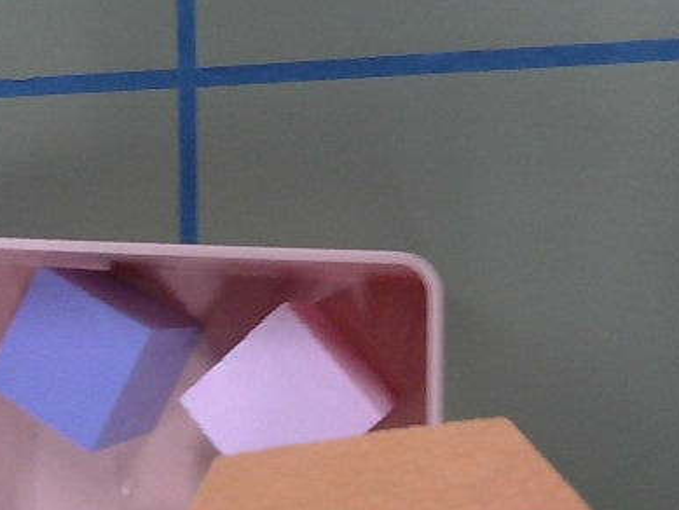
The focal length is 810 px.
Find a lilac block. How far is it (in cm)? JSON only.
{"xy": [91, 353], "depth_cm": 35.4}
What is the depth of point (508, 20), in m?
0.380
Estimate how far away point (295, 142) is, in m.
0.401
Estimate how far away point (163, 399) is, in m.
0.402
